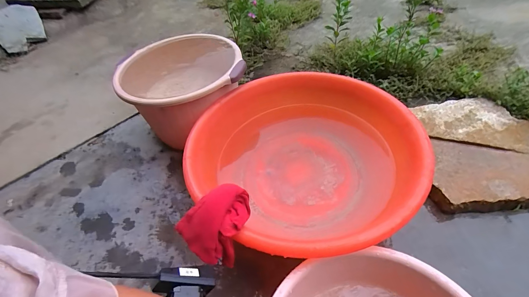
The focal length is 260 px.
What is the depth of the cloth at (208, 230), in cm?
46.2
